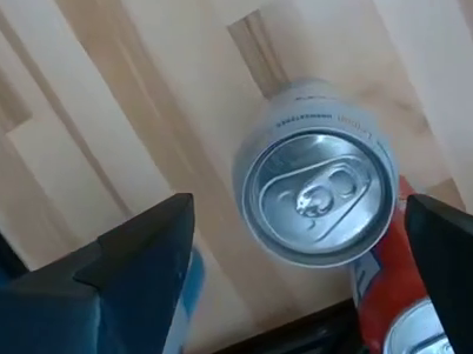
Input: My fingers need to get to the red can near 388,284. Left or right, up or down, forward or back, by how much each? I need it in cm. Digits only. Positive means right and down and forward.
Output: +4.0, +5.2, +3.1
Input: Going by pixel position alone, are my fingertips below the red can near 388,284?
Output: no
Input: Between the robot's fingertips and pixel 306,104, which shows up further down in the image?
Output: the robot's fingertips
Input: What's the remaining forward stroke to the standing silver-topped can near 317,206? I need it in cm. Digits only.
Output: 2.0
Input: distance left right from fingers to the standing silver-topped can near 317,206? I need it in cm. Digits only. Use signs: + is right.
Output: +0.7
